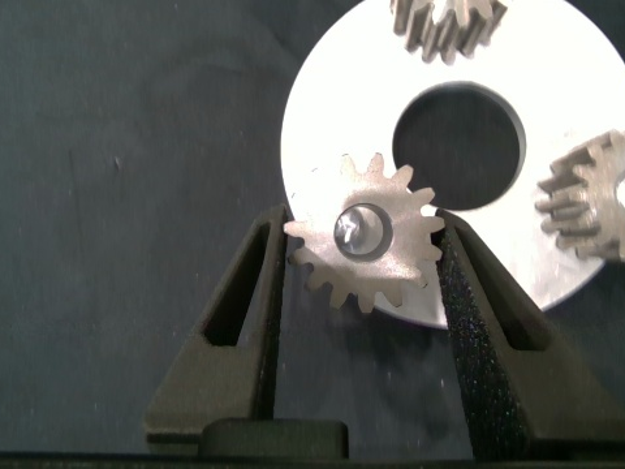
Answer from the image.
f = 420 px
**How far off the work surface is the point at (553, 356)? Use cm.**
It's 9.6 cm up.

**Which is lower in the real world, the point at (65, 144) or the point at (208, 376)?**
The point at (65, 144) is lower.

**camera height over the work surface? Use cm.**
The camera is at 17.5 cm.

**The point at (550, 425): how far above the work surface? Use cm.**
Its height is 10.6 cm.

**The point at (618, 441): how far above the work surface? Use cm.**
Its height is 10.8 cm.

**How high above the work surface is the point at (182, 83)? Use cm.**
It's 0.0 cm up.

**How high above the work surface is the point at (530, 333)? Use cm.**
Its height is 8.9 cm.

